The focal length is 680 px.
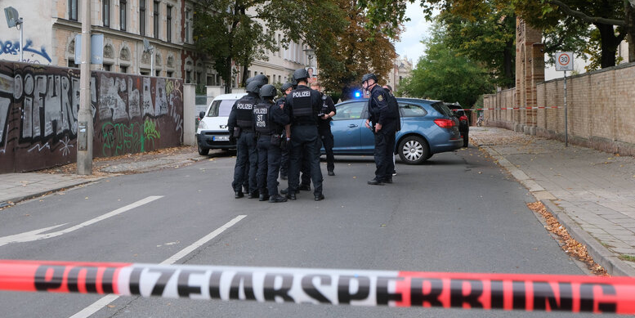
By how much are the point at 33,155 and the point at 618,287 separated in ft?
47.8

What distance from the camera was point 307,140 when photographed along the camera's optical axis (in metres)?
10.5

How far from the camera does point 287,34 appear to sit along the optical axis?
40.4 meters

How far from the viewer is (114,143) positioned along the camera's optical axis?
18563 millimetres

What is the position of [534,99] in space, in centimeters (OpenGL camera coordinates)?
(1049, 289, -3299)

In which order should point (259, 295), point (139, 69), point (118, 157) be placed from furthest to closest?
point (139, 69), point (118, 157), point (259, 295)

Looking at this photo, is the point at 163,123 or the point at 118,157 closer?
the point at 118,157

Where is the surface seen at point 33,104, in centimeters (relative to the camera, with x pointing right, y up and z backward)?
(-607, 117, -1459)

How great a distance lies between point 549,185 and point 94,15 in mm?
24064

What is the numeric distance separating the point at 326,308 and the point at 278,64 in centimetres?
5747

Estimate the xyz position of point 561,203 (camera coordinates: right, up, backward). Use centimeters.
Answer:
(333, -61, -929)

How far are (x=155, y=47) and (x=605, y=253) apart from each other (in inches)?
1303

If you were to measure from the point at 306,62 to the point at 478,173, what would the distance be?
61.6 meters

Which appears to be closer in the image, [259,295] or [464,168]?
[259,295]

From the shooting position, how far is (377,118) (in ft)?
40.4

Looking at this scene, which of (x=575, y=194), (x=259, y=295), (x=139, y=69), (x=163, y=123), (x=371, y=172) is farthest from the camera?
(x=139, y=69)

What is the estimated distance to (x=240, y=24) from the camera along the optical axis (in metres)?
38.4

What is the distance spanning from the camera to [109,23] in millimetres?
31845

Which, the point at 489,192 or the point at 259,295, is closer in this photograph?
the point at 259,295

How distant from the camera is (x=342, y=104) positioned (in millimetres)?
16726

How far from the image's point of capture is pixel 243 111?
10.5 m

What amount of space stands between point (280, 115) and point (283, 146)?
2.49ft

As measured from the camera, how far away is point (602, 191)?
10406 mm
